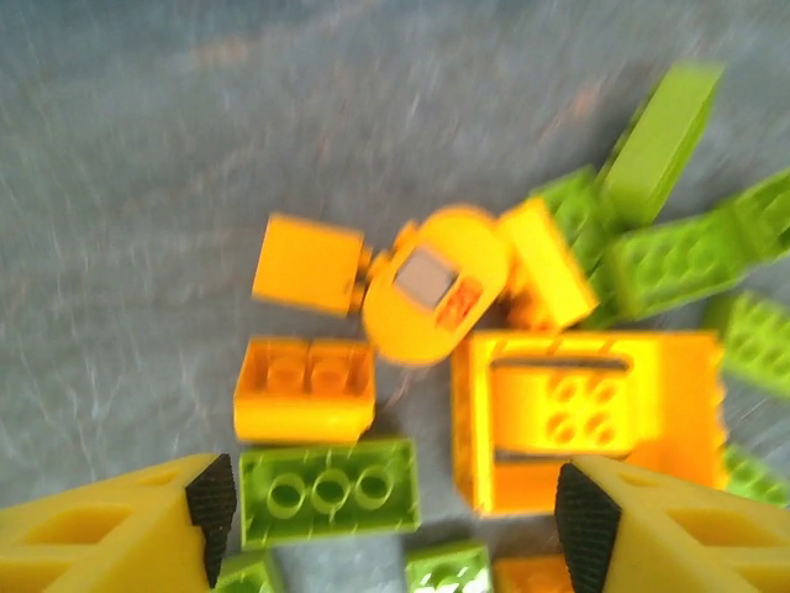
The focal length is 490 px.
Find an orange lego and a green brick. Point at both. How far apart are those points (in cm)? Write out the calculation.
Orange lego: pixel (303, 392), depth ≈ 17.4 cm
Green brick: pixel (303, 493), depth ≈ 17.3 cm
Gap across the image ≈ 3.6 cm
Depth gap = 17.4 − 17.3 = 0.1 cm
Total distance = √(gap across the image² + depth gap²) = √(3.6² + 0.1²) = 3.6 cm
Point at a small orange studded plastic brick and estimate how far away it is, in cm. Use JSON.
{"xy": [541, 573], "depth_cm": 19.0}
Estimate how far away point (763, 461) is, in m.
0.217
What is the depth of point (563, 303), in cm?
18.2
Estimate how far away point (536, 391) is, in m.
0.191
